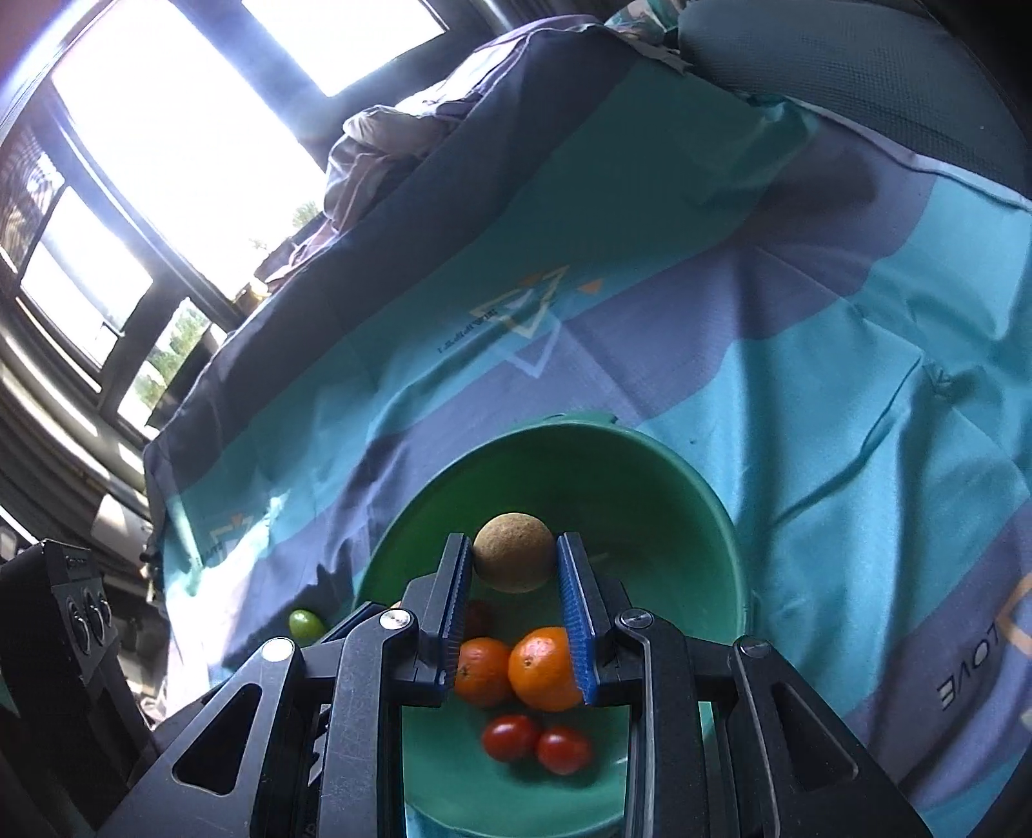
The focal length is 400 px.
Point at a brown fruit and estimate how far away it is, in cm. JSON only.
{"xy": [514, 548], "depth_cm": 11.4}
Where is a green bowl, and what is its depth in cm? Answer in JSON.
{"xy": [650, 522], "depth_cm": 20.0}
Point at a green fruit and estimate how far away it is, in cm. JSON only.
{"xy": [306, 626], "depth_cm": 30.1}
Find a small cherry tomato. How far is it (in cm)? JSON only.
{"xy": [510, 737], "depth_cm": 16.4}
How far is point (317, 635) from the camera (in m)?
0.301
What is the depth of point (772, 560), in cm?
17.6
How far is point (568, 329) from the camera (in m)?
0.382
